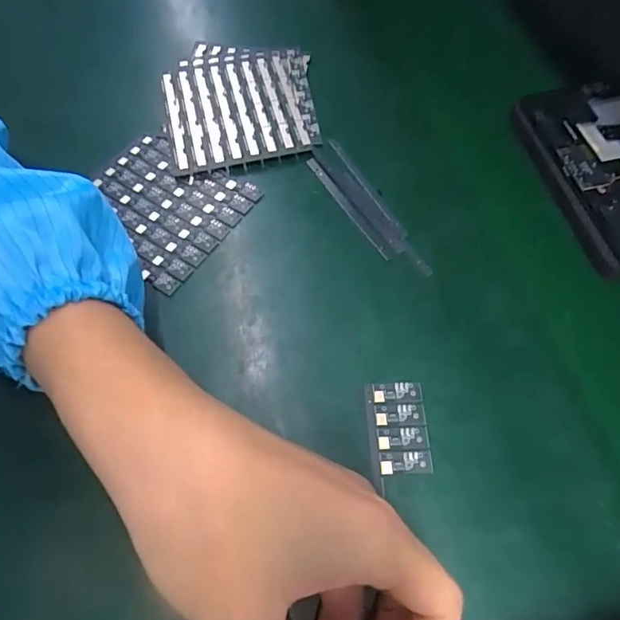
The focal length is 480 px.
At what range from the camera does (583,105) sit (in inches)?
13.82

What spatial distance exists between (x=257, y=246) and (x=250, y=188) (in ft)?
0.149

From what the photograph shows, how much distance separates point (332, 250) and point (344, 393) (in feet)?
0.303

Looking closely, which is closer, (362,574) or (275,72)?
(362,574)

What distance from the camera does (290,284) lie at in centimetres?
28.9

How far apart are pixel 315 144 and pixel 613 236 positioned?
0.667 feet

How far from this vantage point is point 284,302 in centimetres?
28.4

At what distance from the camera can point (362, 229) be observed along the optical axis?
30.5 cm

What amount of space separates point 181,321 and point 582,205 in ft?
0.877

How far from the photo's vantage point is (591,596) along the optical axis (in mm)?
212

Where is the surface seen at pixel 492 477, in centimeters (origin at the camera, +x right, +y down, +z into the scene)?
(9.2, 8.4, 23.9)

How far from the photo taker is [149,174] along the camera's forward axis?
325 mm

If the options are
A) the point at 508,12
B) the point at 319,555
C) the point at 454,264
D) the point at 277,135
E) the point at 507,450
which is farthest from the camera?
the point at 508,12

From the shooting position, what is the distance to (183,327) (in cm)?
27.3

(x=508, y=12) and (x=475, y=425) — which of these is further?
(x=508, y=12)

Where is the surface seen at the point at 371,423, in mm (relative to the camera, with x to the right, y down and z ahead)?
(32, 59, 248)

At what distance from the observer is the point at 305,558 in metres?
0.156

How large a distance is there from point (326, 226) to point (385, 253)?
0.042 m

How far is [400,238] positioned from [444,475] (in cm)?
14.5

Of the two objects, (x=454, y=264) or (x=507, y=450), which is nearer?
(x=507, y=450)

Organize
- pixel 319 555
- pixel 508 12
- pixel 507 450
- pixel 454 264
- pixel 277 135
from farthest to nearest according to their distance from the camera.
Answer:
pixel 508 12
pixel 277 135
pixel 454 264
pixel 507 450
pixel 319 555

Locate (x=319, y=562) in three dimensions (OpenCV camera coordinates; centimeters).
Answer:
(0.3, 8.3, 15.7)

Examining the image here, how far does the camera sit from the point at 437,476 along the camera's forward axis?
0.236 metres
